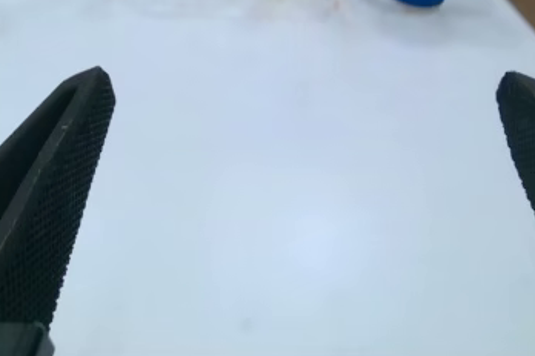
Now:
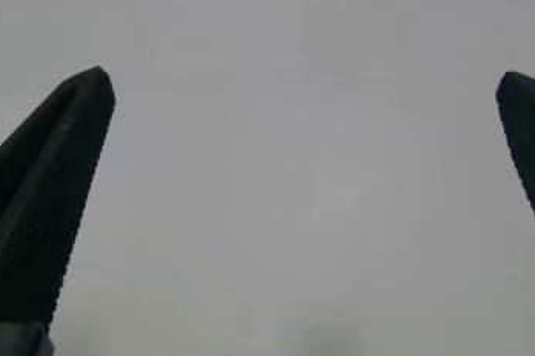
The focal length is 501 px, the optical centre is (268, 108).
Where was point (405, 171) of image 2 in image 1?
[373, 222]
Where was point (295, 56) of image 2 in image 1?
[270, 113]
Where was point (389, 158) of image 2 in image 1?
[359, 211]
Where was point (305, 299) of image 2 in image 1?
[279, 349]
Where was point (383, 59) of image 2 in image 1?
[352, 116]
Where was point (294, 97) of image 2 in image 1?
[269, 153]
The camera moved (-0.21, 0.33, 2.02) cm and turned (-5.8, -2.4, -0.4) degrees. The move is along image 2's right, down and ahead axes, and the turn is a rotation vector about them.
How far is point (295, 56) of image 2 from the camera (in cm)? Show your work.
Same point in image 1: (270, 113)
Lens distortion: small
Corrected for the turn = (270, 113) rotated by (5.8, 2.4, 0.4) degrees = (291, 62)
Disparity in y = 62 − 56 = 6 px, too small to triangulate
Depth ≈ 35.7 cm
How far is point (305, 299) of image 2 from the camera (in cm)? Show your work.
Same point in image 1: (279, 349)
Lens distortion: small
Corrected for the turn = (279, 349) rotated by (5.8, 2.4, 0.4) degrees = (298, 290)
Disparity in y = 290 − 299 = -9 px, too small to triangulate
Depth ≈ 22.9 cm
